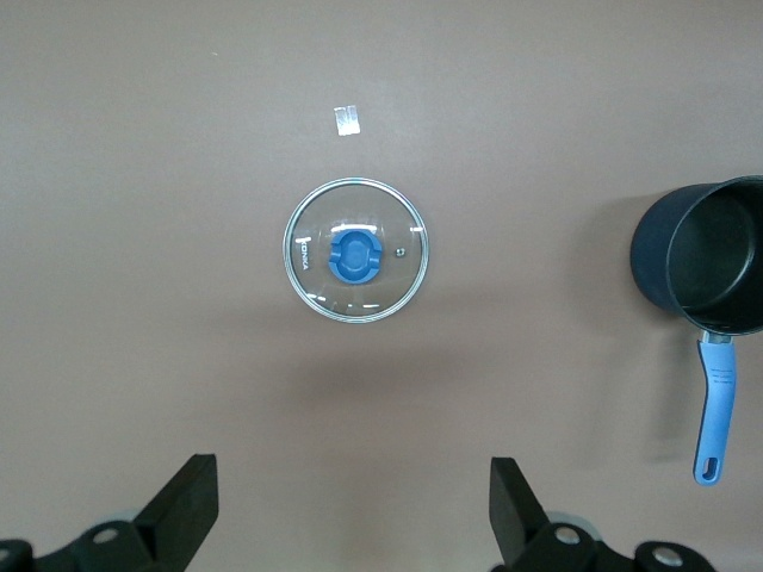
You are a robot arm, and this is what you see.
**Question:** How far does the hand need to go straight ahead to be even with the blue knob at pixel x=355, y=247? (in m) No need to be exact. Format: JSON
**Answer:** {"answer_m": 0.34}

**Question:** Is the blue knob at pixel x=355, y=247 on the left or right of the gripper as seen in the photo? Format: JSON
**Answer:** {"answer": "left"}

